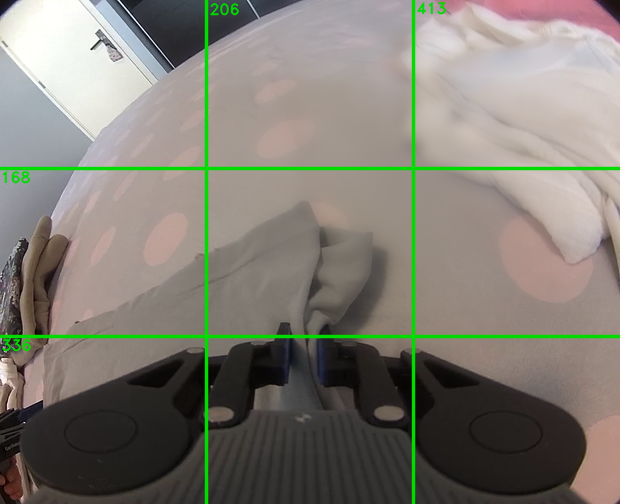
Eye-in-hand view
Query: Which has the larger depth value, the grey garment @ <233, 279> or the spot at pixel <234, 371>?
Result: The grey garment @ <233, 279>.
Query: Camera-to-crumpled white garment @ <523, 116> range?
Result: 0.163 m.
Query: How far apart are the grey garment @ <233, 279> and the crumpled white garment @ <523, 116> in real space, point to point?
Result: 0.267 m.
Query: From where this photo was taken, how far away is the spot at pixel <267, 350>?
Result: 0.099 m.
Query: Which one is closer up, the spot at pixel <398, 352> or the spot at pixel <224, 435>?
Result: The spot at pixel <224, 435>.
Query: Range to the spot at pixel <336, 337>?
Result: 0.169 m.
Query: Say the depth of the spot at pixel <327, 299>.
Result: 0.167 m.
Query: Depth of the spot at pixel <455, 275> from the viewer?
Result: 0.171 m.
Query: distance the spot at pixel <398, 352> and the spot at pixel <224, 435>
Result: 0.137 m.
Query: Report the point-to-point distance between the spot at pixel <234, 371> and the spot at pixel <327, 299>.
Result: 0.097 m.
